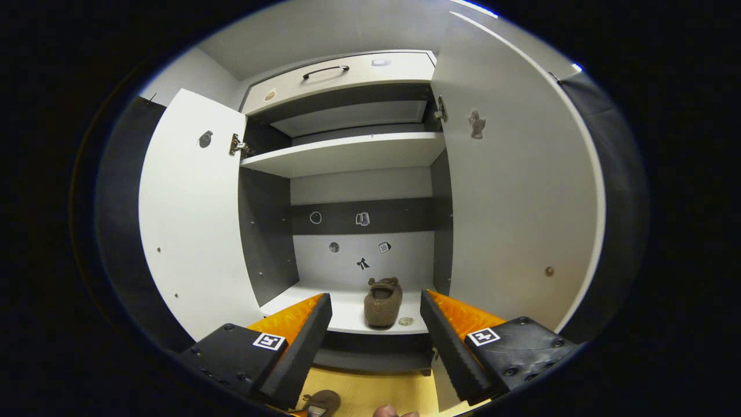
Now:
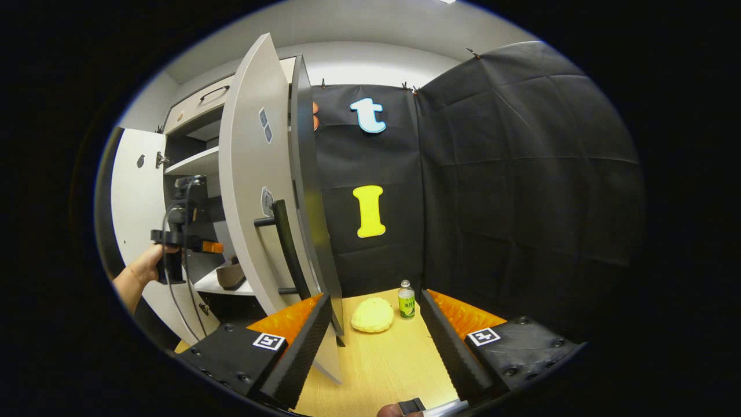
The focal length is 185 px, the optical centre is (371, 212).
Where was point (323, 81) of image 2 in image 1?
hidden
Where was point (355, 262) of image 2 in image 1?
hidden
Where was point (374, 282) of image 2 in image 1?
hidden
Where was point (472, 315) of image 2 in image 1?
on the gripper
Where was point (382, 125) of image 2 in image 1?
hidden
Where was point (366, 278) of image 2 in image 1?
hidden
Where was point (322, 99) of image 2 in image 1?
hidden
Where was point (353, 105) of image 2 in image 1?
hidden
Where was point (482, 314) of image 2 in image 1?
on the gripper
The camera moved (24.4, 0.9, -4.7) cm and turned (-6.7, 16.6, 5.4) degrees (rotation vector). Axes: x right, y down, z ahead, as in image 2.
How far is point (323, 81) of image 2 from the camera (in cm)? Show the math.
Match in image 1: hidden, so can't triangulate
Estimated depth ≈ 90.7 cm
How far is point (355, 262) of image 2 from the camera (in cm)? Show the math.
Match in image 1: hidden, so can't triangulate
Estimated depth ≈ 108.5 cm
